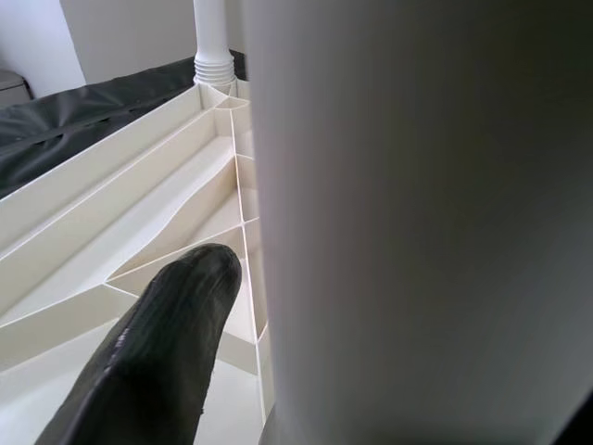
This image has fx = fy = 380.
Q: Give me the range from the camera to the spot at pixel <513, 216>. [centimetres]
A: 4.5 cm
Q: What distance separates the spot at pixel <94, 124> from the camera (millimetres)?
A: 468 mm
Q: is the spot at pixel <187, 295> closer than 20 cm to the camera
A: yep
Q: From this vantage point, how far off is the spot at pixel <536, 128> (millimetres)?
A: 40 mm
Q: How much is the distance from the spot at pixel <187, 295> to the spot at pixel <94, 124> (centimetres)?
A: 47.9 cm
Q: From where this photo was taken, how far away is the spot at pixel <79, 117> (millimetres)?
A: 478 mm
